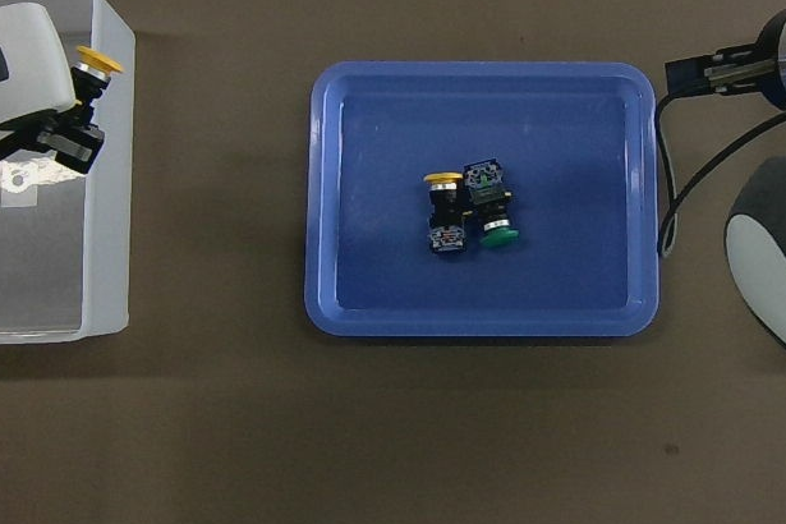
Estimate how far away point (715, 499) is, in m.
0.848
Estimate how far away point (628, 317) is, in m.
0.848
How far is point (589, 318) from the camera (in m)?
0.842
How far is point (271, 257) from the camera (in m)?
0.869
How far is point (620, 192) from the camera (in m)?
0.880
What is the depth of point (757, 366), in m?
0.859
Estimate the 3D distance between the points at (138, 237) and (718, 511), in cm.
62.7
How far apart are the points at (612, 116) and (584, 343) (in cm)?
22.9
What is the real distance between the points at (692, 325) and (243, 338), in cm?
44.1
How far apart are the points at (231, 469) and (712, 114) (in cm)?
59.1
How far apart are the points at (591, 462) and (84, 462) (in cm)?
48.1
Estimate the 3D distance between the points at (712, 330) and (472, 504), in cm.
28.8
